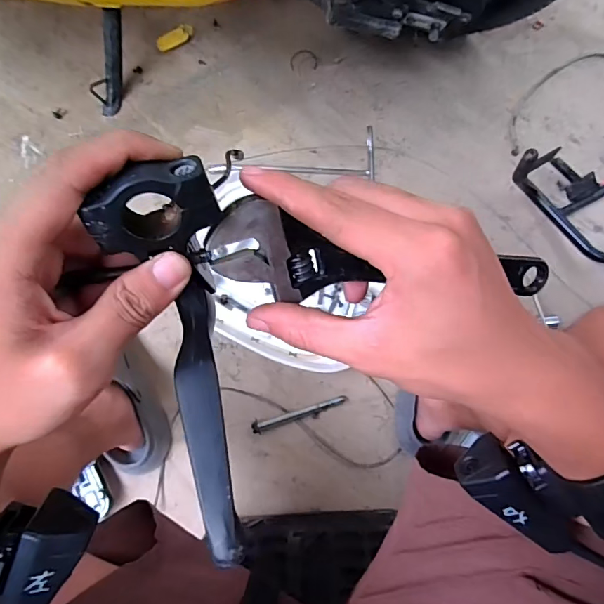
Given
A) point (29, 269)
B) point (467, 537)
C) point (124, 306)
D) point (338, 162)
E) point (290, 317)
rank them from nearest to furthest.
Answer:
point (29, 269)
point (124, 306)
point (290, 317)
point (467, 537)
point (338, 162)

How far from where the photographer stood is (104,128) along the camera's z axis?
2.535ft

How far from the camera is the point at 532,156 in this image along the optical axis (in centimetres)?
59.0

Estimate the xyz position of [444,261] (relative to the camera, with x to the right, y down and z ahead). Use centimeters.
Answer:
(5.3, -1.5, 16.3)

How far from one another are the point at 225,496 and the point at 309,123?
0.724 m

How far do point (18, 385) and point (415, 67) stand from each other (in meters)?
0.843

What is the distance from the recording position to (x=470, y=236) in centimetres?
17.5

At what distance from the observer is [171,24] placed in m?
0.808

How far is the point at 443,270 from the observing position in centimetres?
16.4

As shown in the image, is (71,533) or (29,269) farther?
(71,533)

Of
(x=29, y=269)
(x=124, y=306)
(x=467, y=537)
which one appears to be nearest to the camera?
(x=29, y=269)

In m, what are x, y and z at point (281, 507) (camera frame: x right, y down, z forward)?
(-0.032, 0.313, 0.669)

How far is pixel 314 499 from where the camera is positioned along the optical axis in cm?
66.7

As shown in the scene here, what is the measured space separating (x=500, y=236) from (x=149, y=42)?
71.4 cm

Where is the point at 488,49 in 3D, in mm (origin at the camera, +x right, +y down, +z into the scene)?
(340, -461, 801)

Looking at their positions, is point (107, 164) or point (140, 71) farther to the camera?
point (140, 71)

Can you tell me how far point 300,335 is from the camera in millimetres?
201

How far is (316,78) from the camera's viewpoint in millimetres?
789

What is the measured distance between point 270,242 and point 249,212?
1.7 centimetres

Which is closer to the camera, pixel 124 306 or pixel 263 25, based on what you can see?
pixel 124 306

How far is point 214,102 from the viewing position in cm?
79.0

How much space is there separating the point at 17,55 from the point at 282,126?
50.0 centimetres

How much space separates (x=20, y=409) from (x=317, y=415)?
0.549 meters
